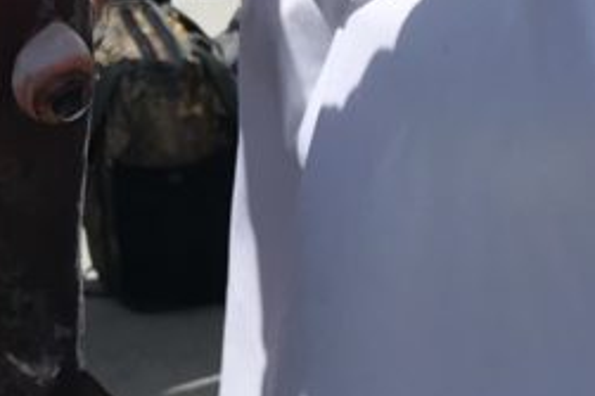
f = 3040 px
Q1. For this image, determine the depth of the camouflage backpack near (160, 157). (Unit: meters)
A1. Depth: 4.169 m.

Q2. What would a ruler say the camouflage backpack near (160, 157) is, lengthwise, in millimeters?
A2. That's around 421 mm.

